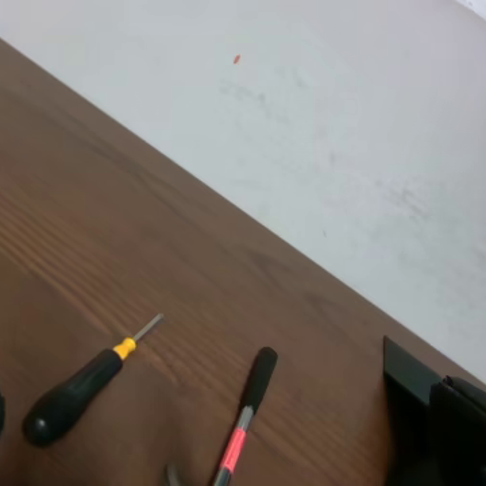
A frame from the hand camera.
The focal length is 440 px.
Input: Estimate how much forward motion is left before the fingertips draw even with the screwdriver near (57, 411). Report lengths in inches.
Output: 4.1 in
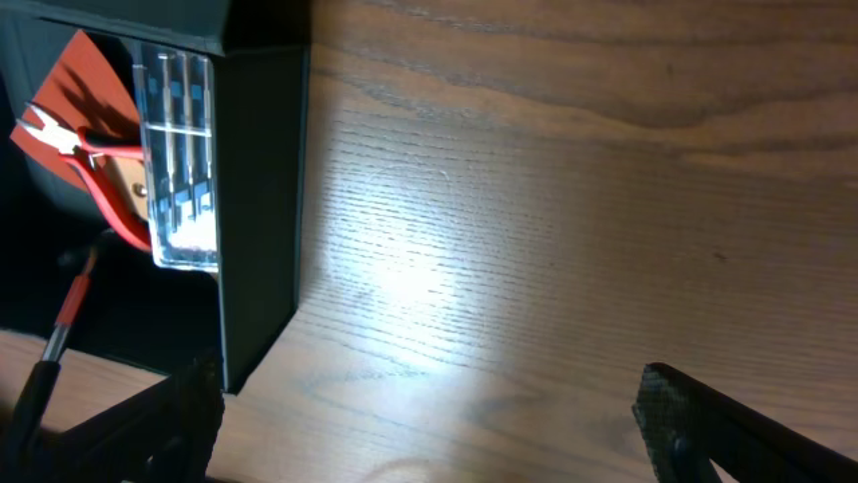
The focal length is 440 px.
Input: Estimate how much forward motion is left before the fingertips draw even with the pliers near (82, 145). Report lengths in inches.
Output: 6.6 in
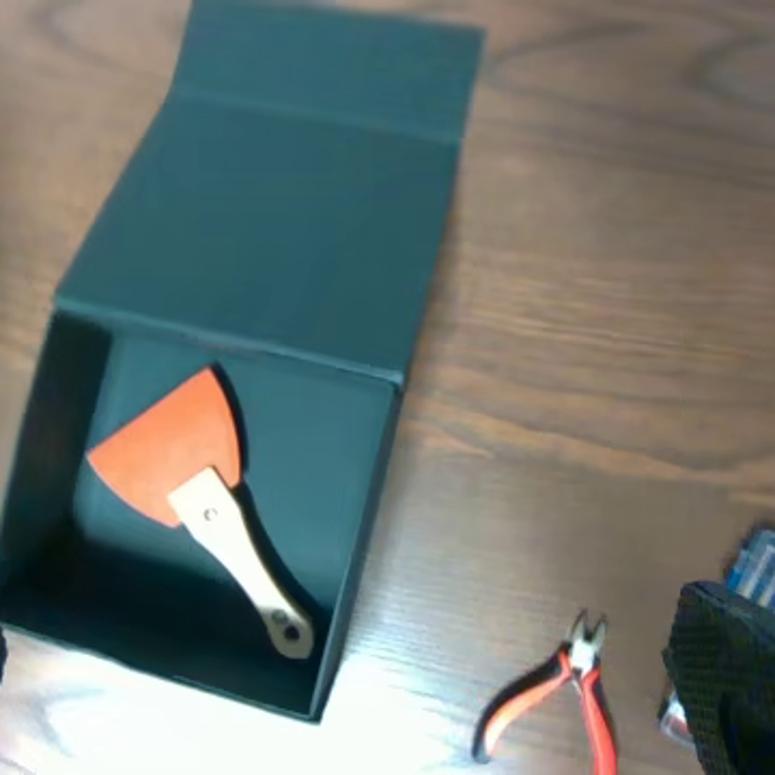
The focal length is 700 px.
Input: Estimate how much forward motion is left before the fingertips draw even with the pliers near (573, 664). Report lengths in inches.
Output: 9.3 in
